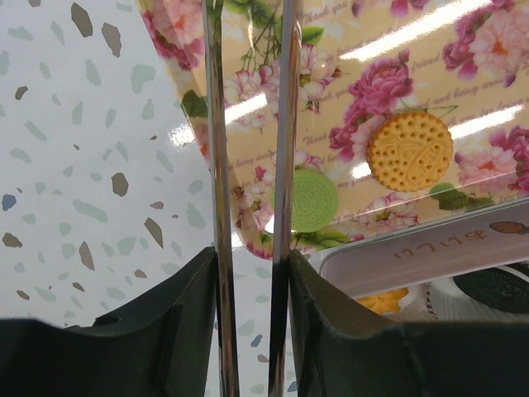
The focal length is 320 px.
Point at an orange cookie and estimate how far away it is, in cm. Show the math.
Pixel: (410, 150)
Edges: (368, 151), (452, 151)
Size in the image = 452 - 368 = 84 px
True size ≈ 4.7 cm
Depth = focal length · true size / size in the image = 320 · 4.7 / 84 = 17.9 cm
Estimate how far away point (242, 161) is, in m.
0.219
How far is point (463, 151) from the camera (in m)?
0.194
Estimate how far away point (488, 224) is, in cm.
18.1
